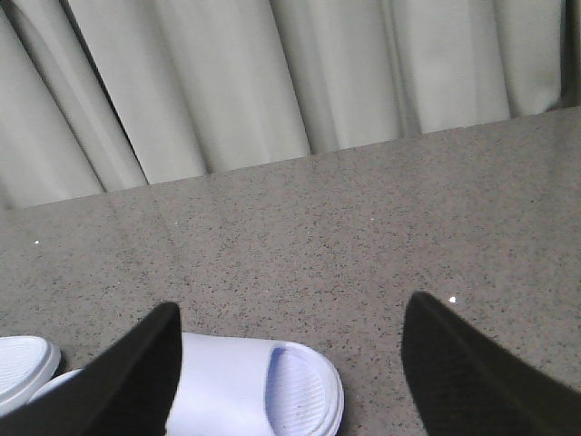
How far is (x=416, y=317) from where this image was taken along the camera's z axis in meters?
0.105

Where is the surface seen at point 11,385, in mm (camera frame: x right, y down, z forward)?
(-221, 139, 350)

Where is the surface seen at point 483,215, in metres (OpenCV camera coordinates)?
(0.197, 0.007, 0.464)

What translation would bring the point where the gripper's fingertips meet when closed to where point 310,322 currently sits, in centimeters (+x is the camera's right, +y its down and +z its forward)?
(1.3, 6.7, 27.1)

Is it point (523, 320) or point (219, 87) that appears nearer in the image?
point (523, 320)

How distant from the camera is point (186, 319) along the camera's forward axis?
1.396ft

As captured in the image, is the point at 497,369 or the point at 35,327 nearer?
the point at 497,369

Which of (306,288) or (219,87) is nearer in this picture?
(306,288)

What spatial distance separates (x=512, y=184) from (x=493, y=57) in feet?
0.696

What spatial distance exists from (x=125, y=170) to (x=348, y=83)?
367 millimetres

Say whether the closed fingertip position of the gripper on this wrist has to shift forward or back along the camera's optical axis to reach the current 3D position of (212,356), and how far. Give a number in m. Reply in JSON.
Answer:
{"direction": "forward", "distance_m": 0.194}

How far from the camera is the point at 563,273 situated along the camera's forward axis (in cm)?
37.4

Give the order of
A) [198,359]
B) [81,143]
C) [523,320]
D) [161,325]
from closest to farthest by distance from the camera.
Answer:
[161,325] → [198,359] → [523,320] → [81,143]

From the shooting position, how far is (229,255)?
499mm

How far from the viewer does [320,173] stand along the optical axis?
626 millimetres

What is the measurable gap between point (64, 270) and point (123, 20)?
1.073 feet

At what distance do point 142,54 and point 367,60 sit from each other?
30.6cm

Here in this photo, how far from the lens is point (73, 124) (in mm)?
679

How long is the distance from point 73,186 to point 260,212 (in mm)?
350

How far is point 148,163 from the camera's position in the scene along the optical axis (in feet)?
2.271

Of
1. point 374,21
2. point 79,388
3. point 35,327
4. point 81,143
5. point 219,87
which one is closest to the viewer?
point 79,388

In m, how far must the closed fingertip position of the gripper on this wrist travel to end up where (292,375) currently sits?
0.212

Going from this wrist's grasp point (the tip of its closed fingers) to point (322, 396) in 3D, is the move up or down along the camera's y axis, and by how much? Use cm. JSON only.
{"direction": "down", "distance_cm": 9.3}

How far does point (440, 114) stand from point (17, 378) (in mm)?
594

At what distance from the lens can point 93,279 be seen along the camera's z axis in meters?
0.517

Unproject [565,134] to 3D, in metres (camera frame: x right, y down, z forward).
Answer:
(0.346, -0.094, 0.571)

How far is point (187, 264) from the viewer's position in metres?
0.503
